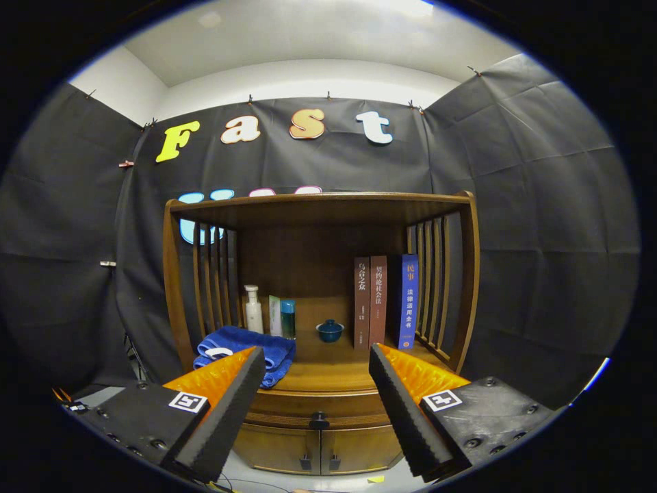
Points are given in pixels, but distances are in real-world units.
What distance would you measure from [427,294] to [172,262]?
578 mm

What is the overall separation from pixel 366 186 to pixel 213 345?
100.0cm

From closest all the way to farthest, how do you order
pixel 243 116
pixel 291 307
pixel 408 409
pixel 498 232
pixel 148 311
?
pixel 408 409
pixel 291 307
pixel 498 232
pixel 148 311
pixel 243 116

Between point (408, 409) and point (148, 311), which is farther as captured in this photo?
point (148, 311)

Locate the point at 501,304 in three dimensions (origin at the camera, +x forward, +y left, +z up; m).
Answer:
(0.696, -0.732, -0.264)

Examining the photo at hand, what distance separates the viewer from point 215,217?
1.412 feet

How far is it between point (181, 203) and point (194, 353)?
13.49 inches

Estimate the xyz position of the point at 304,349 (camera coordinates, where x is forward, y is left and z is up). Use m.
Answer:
(0.509, 0.059, -0.298)

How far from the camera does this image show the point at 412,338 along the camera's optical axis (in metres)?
0.484

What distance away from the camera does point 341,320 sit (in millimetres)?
664

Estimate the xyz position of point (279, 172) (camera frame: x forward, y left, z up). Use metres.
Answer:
(1.042, 0.239, 0.427)

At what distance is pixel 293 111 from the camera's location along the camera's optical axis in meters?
1.066

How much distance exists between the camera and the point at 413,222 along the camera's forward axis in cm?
59.2

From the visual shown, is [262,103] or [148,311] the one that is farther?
[262,103]

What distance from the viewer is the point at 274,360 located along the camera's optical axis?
1.168 feet

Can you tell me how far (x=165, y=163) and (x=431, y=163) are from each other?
5.173ft

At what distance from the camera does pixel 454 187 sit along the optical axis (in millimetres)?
1007

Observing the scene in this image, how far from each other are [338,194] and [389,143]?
0.998 metres

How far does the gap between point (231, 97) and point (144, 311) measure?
1621 mm

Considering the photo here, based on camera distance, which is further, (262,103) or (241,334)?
(262,103)

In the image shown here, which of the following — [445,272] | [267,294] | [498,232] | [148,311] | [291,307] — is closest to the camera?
[445,272]

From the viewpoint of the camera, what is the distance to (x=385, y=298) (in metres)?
0.509

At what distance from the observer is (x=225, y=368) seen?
0.097 m
